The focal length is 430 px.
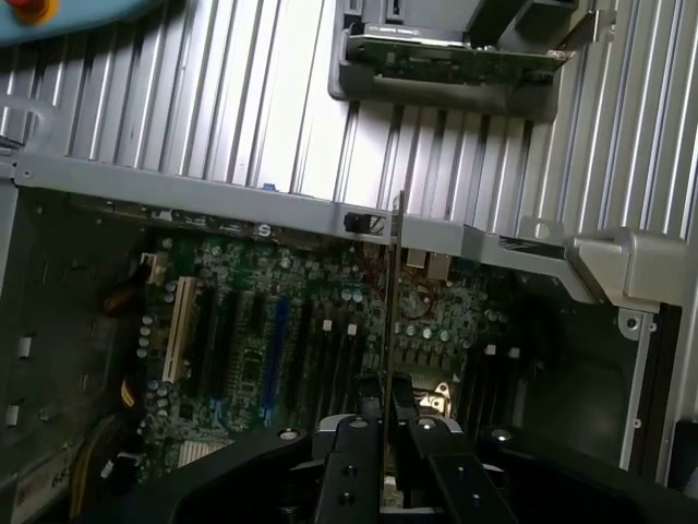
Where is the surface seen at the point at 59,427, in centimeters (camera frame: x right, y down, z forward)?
(-19.1, 10.6, 28.1)

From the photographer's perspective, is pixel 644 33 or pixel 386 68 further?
pixel 644 33

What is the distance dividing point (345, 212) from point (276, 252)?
0.161 meters

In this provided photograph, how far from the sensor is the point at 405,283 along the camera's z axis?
0.367 meters

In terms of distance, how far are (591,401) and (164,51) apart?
42.8 cm

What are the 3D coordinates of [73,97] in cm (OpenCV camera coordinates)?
(-23.9, -14.7, 36.9)

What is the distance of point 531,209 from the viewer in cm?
38.4

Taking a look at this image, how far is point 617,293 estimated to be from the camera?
222mm

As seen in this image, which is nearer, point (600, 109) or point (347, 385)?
point (347, 385)

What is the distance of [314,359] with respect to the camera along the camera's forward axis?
36.1 centimetres

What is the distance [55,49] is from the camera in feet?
1.212

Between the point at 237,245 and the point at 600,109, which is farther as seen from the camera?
the point at 600,109

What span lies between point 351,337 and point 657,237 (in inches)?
8.74

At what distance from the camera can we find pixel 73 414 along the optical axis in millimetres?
296

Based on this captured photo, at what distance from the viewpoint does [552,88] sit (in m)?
0.378

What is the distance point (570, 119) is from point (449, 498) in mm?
402

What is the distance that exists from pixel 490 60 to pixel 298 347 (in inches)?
10.54

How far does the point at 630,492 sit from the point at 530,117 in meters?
0.368

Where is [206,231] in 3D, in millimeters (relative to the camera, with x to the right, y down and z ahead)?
(-119, -29, 360)

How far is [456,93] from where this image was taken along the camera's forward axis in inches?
14.72

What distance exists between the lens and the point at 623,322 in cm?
22.1
